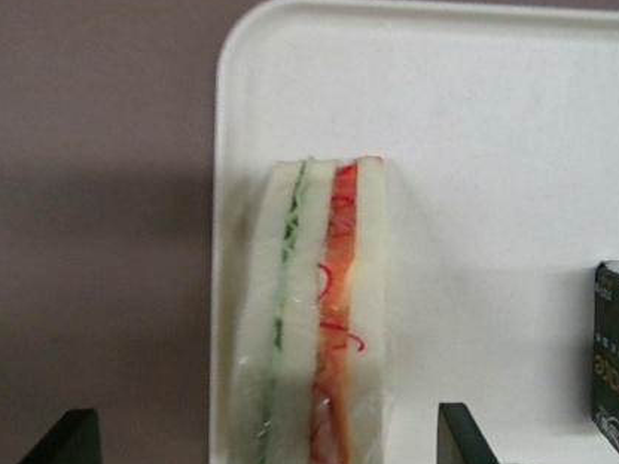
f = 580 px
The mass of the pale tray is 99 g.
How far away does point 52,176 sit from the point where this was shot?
265 millimeters
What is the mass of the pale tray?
The mass of the pale tray is 99 g.
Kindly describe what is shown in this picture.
A wrapped sandwich with green and red-orange fillings lies on an off-white tray on a brownish surface, with part of a dark, lettered item at the right edge and dark gripper tips at the bottom.
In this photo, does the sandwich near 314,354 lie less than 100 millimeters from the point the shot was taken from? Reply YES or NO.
NO
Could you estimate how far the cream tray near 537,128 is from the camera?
239 millimeters
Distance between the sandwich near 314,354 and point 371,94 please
122 millimeters
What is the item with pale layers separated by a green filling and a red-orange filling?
A wrapped sandwich
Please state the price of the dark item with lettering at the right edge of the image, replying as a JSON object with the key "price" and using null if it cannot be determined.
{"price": null}
